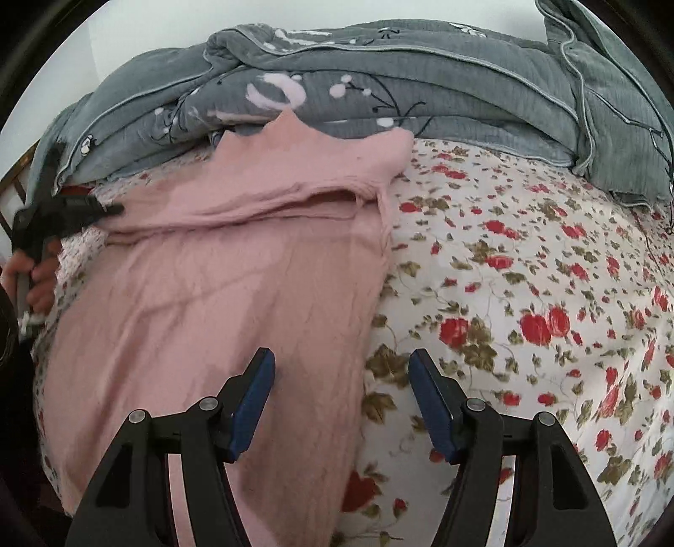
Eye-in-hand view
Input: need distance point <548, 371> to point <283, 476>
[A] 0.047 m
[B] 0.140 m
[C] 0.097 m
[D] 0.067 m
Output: [B]
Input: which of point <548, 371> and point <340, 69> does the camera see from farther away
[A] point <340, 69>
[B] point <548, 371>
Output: [A]
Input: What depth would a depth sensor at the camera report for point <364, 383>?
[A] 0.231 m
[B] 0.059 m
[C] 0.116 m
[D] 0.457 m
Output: [C]
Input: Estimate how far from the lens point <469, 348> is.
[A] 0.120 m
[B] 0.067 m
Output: [A]
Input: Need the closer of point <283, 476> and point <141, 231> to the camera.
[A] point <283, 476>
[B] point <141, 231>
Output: [A]
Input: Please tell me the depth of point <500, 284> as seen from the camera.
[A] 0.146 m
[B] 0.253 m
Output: [A]
